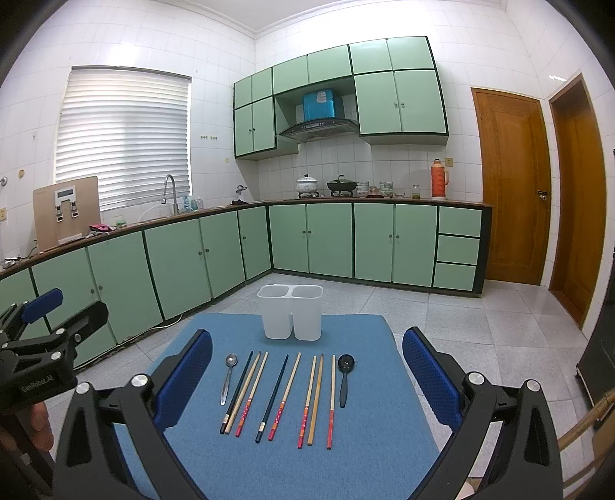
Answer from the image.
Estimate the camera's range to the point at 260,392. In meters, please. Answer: Approx. 0.402 meters
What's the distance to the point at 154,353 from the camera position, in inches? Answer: Approx. 47.5 inches
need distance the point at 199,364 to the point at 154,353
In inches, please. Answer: Approx. 60.9 inches
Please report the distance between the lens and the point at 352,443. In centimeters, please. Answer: Approx. 28.1 centimeters
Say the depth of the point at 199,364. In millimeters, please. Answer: Approx. 98 millimeters
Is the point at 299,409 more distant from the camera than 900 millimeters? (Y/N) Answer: N
